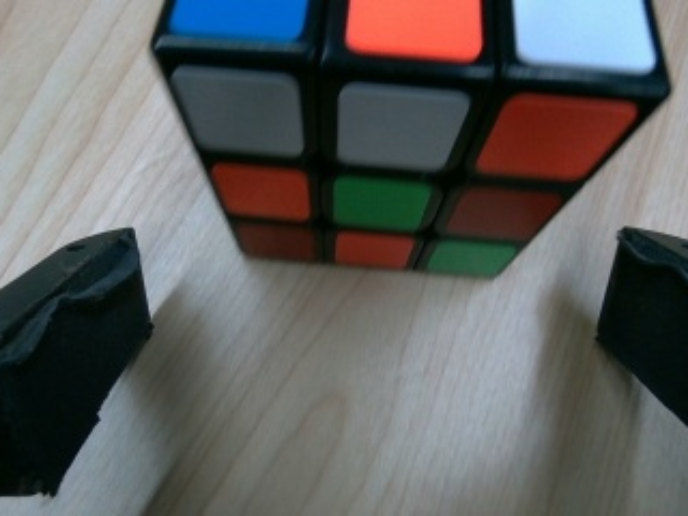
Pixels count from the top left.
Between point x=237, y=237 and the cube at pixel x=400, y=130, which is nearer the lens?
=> The cube at pixel x=400, y=130.
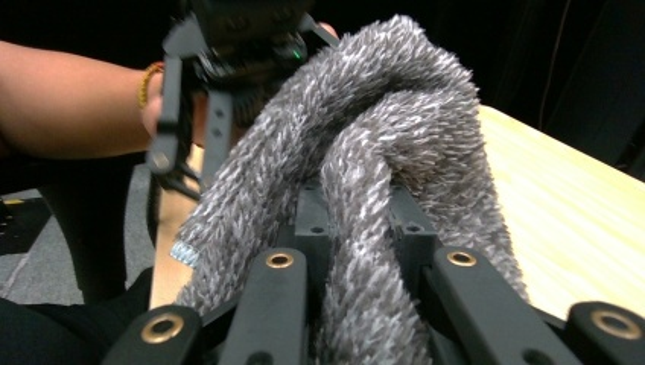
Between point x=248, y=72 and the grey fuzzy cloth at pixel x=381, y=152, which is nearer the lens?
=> The grey fuzzy cloth at pixel x=381, y=152.
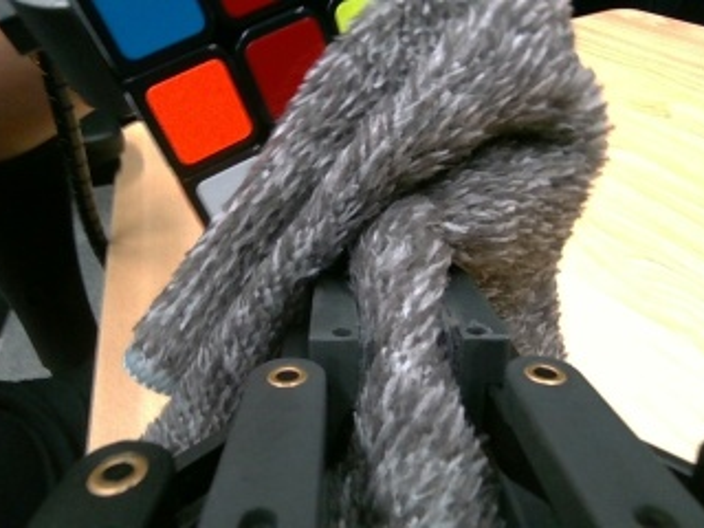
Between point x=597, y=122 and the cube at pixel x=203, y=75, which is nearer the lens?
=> Point x=597, y=122.
